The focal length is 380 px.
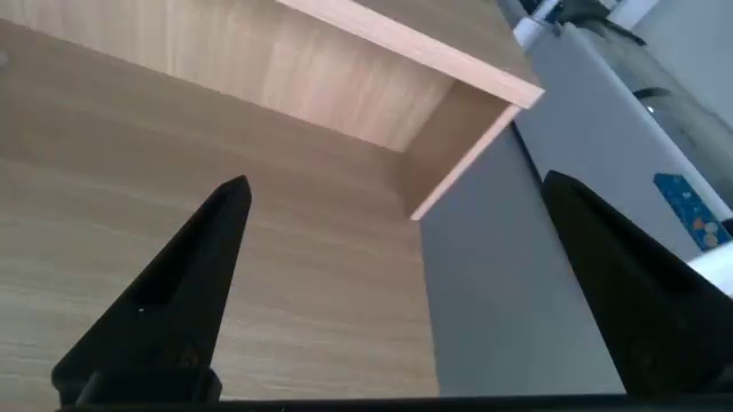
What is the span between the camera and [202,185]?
42.1 centimetres

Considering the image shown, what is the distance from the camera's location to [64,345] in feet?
0.952

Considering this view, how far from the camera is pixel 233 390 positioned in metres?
0.345

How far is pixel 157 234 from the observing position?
36.8 cm
